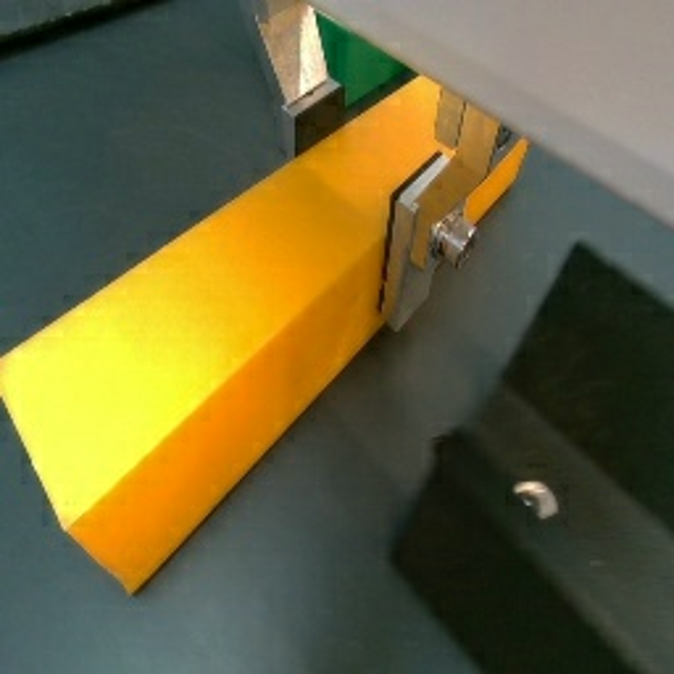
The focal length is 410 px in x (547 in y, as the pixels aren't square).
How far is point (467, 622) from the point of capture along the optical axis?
0.308 feet

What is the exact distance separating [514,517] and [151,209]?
0.529ft

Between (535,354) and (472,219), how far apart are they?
0.206ft

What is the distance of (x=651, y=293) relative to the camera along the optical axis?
11.4 centimetres

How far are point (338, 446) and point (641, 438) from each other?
0.09 metres

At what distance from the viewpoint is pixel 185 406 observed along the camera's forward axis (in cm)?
8.4

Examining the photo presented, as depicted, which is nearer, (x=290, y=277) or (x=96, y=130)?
(x=290, y=277)

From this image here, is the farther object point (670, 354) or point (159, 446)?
point (670, 354)

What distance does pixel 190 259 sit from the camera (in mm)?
104

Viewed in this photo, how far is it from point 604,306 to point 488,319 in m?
0.04

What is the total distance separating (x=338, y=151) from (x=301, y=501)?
0.08 m

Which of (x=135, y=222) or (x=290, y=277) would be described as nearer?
(x=290, y=277)

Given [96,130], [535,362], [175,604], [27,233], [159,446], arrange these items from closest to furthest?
[159,446] < [175,604] < [535,362] < [27,233] < [96,130]

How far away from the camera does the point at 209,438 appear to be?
9.3cm

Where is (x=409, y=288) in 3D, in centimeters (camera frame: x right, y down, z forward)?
(2.4, -1.1, 12.2)

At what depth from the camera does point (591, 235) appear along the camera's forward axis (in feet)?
0.60

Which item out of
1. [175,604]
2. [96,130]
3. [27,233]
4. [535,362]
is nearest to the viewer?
[175,604]

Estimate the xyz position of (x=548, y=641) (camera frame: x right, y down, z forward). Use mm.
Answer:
(39, 41, 73)

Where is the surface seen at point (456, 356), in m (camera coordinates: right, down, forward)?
(0.046, 0.004, 0.147)

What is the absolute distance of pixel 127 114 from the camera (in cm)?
20.5

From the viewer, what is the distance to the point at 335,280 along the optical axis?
4.14 inches

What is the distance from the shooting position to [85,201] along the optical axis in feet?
0.56
